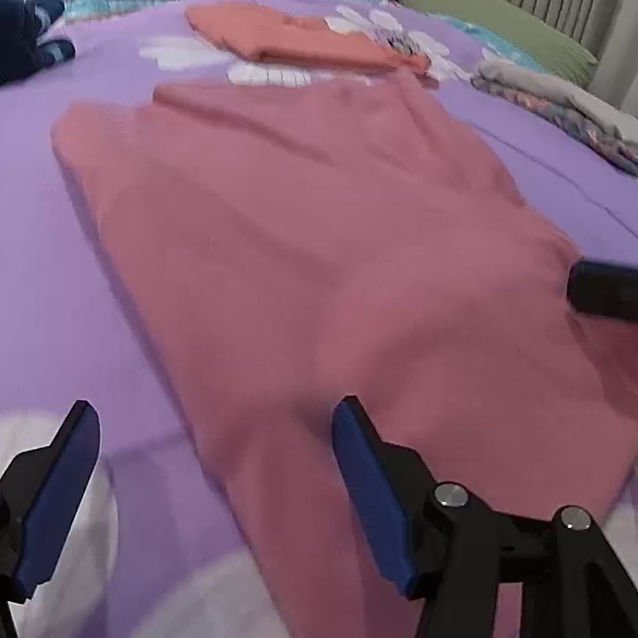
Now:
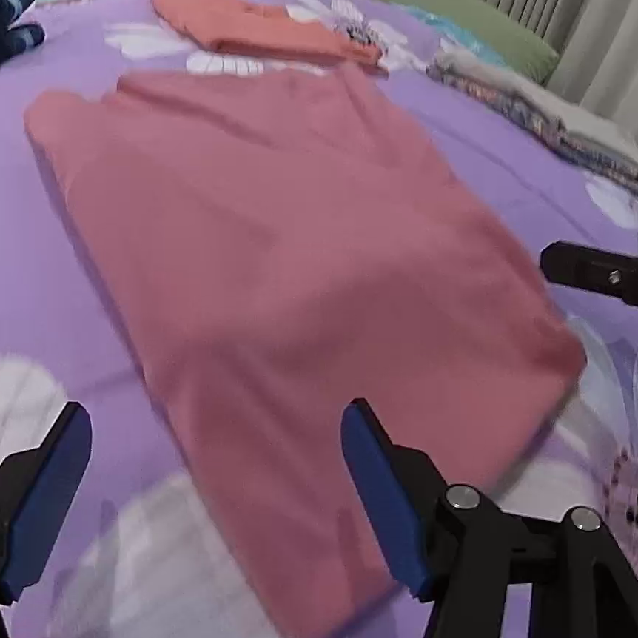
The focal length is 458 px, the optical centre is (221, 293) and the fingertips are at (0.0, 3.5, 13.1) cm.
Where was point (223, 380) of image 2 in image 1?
[283, 441]
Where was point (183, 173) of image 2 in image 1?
[232, 194]
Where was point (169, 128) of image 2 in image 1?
[212, 142]
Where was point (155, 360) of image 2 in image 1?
[207, 422]
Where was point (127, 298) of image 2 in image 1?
[172, 346]
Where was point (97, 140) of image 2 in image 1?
[133, 157]
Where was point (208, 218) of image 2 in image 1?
[263, 247]
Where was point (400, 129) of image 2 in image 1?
[462, 142]
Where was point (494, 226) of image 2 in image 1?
[572, 250]
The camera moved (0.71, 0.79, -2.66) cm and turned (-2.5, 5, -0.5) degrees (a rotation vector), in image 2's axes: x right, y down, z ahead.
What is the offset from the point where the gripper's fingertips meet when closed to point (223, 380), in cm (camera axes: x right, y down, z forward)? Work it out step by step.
Match in image 1: (283, 441)
Lens distortion: too large to triangulate
Estimated depth ≈ 15.2 cm
Right of the camera = (x − centre x) × depth ÷ focal length = (223 − 221) × 15.2 ÷ 458 = 0.1 cm
Down from the camera = (y − centre y) × depth ÷ focal length = (380 − 293) × 15.2 ÷ 458 = 2.9 cm
Offset = (right, down, depth) − fingertips = (0.1, 2.9, 15.2) − (0.0, 3.5, 13.1) = (0.1, -0.6, 2.1) cm
Between the fingers? no
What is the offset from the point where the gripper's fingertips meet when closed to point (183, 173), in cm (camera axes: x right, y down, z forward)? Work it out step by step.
Match in image 1: (232, 194)
Lens distortion: too large to triangulate
Estimated depth ≈ 21.2 cm
Right of the camera ≈ -1.8 cm
Down from the camera ≈ -5.7 cm
Offset = (right, down, depth) − fingertips = (-1.8, -5.7, 21.2) − (0.0, 3.5, 13.1) = (-1.8, -9.2, 8.1) cm
Between the fingers? no
